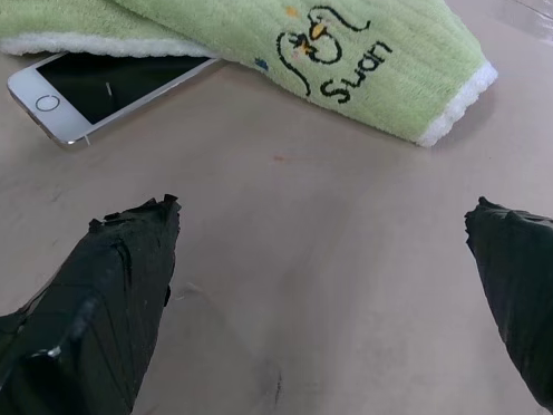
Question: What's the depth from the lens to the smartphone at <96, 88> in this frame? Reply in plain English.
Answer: The estimated depth of the smartphone at <96, 88> from the camera is 0.206 m.

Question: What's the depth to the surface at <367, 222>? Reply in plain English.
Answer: The camera is separated from the surface at <367, 222> by 0.176 m.

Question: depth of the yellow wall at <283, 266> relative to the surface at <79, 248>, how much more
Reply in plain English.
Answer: I don't see the yellow wall anywhere in the frame.

